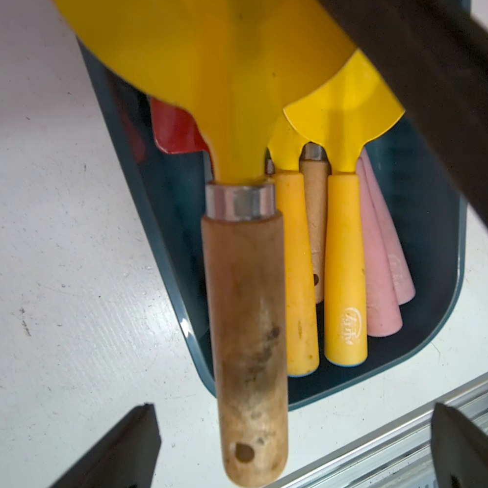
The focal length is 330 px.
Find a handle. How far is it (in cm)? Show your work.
Location: (346, 339)
Edge pixels: (343, 173), (346, 365)
Apparent span = sqrt((346 - 343)^2 + (365 - 173)^2) = 192 px
Real span: about 9.8 cm
Depth = focal length * real span / apparent span = 330 * 9.8 / 192 = 16.8 cm
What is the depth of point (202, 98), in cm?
8.0
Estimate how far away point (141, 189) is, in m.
0.135
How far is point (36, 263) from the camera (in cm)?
18.6
